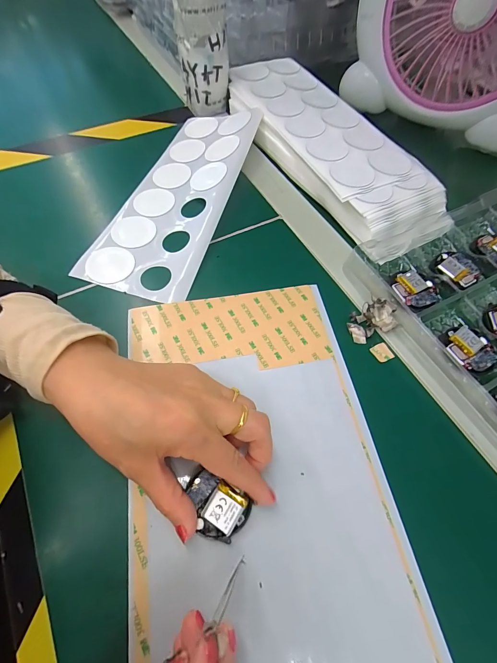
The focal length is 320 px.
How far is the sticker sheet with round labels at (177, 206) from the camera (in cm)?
34.4
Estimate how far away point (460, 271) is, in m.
0.303
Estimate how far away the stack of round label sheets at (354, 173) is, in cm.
37.4
